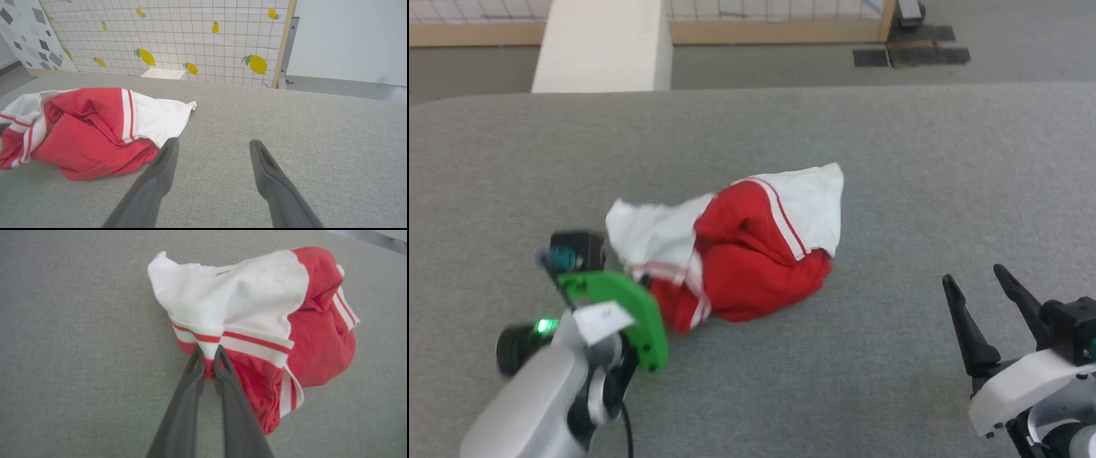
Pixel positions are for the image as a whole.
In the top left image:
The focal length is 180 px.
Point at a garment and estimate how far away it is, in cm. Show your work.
Location: (84, 131)
Opposite edges: (96, 87), (98, 177)
Span in the image = √((98 − 96)² + (177 − 87)²) = 90 px
True span ≈ 12.2 cm
Distance = focal length × true span / span in the image = 180 × 12.2 / 90 = 24.4 cm
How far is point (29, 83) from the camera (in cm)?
50.0
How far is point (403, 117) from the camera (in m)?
0.313
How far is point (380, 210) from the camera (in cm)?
19.0
